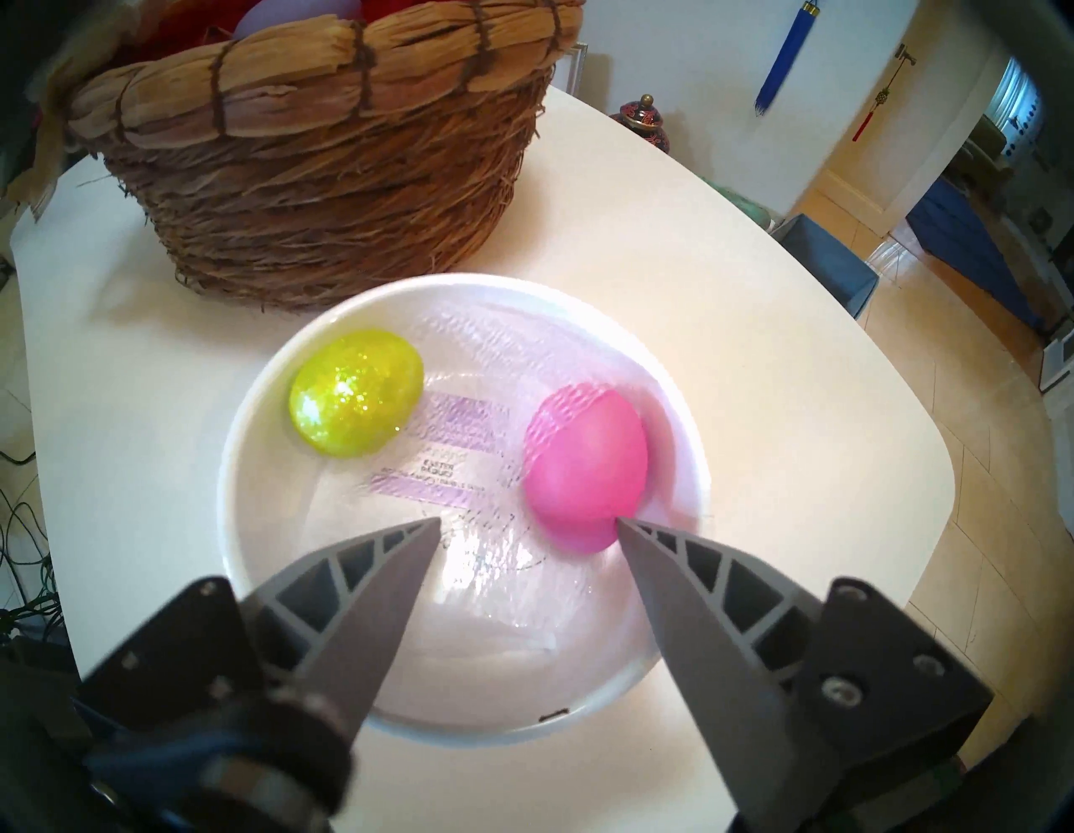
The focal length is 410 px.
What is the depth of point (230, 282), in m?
0.171
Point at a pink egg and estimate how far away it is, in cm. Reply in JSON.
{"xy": [587, 465], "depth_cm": 12.3}
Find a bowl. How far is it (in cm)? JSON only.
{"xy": [233, 483], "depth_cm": 9.9}
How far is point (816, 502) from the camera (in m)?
0.182
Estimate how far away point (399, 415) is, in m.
0.121
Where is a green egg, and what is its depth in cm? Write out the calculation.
Position in the image: (355, 402)
Endpoints: (302, 438), (412, 345)
Size in pixels = √((412 − 302)² + (438 − 345)²) = 144 px
Physical size ≈ 4.3 cm
Distance = focal length × physical size / size in pixels = 410 × 4.3 / 144 = 12.2 cm
